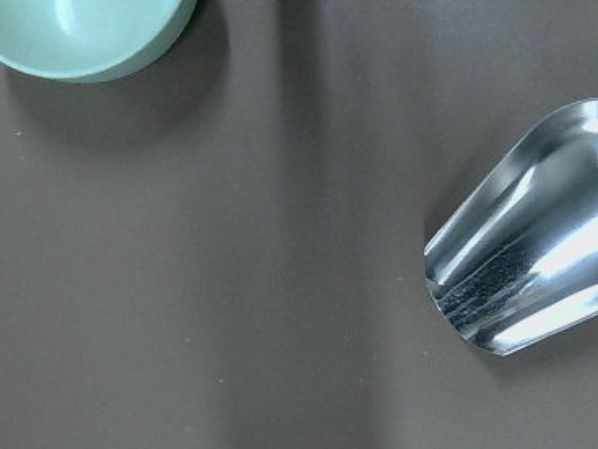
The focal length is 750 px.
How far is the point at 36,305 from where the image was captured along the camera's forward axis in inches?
17.77

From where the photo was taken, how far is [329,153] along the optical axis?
1.395 feet

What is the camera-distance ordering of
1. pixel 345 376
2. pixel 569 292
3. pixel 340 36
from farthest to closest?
pixel 340 36
pixel 345 376
pixel 569 292

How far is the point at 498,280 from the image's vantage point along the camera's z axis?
0.375 metres

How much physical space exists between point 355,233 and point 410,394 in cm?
9.3

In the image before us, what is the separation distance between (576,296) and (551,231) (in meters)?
0.035

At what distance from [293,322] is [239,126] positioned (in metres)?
0.116

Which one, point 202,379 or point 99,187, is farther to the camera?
point 99,187

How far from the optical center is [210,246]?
1.422 feet

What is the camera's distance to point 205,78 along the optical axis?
1.467 ft

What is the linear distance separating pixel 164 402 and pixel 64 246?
108 millimetres

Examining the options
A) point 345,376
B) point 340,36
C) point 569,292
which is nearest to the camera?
point 569,292

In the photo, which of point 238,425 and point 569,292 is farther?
point 238,425

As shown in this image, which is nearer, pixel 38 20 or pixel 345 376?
pixel 345 376

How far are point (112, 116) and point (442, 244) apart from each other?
0.207 metres

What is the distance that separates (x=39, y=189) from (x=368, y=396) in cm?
22.6

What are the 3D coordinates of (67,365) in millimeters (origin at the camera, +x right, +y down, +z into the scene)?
(-132, 81, 443)

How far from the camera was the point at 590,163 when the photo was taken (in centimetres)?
36.5

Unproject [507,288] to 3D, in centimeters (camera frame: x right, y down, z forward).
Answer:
(10.6, 3.2, 37.3)

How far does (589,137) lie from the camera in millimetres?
363

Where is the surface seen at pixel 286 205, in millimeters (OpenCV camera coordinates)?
(-6, -10, 427)

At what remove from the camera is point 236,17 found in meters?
0.448

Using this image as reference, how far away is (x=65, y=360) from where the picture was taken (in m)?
0.443
